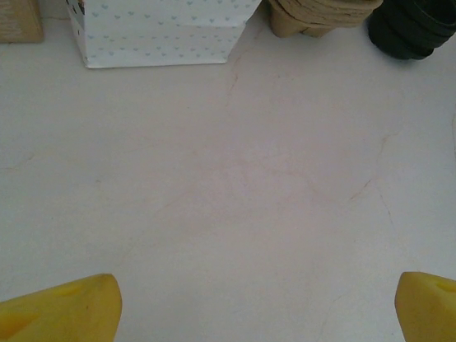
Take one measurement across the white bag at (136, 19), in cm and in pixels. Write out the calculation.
Actual size: about 11.8 cm
Endpoints: (71, 19), (247, 19)
Size in the image = 247 - 71 = 176 px
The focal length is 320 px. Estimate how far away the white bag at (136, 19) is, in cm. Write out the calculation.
Distance from the camera = focal length * actual size / size in the image = 320 * 11.8 / 176 = 21.5 cm
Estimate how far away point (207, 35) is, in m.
0.24
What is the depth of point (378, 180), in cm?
31.1
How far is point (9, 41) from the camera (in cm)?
21.6
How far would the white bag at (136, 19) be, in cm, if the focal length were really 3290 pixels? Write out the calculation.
Distance from the camera = focal length * actual size / size in the image = 3290 * 11.8 / 176 = 220.6 cm
